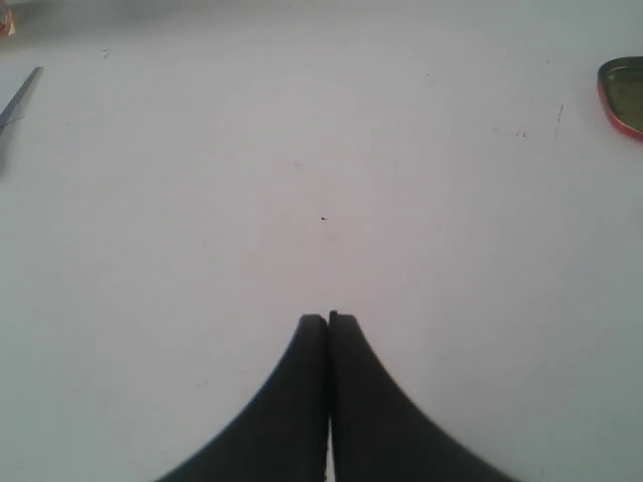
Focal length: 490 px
1. Camera-to-point at (412,337) range?
22.9 centimeters
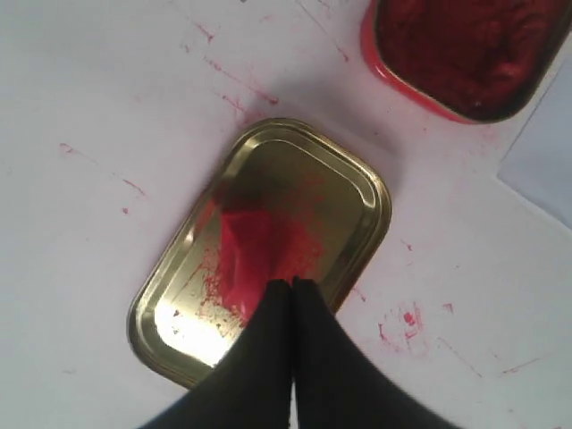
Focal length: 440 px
2. Camera-to-point at (130,297) range?
21.0 centimeters
